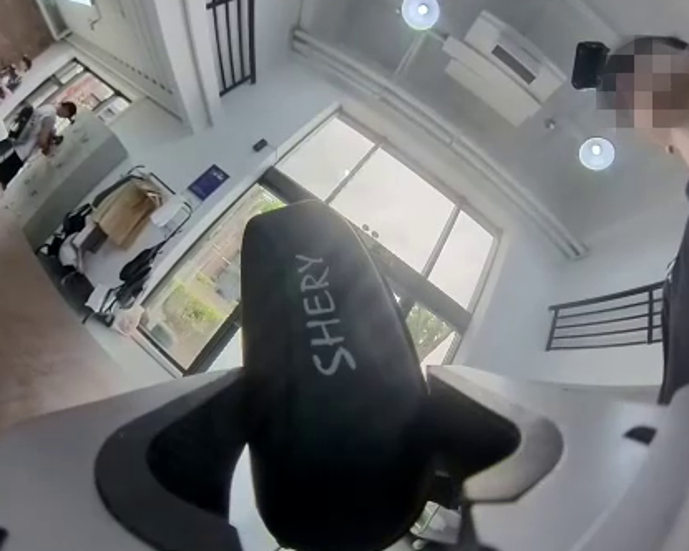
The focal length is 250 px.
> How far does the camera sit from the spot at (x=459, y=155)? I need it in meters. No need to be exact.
Its depth is about 3.45 meters.
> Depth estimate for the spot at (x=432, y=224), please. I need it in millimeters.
I'd say 3629 millimeters.
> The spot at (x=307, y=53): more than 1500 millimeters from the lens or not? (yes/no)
yes
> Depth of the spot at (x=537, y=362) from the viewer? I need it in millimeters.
Somewhere near 3179 millimeters.
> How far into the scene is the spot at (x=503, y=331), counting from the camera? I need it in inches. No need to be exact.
It's roughly 126 inches from the lens.
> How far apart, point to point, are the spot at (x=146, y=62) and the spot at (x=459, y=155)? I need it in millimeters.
approx 5015 millimeters
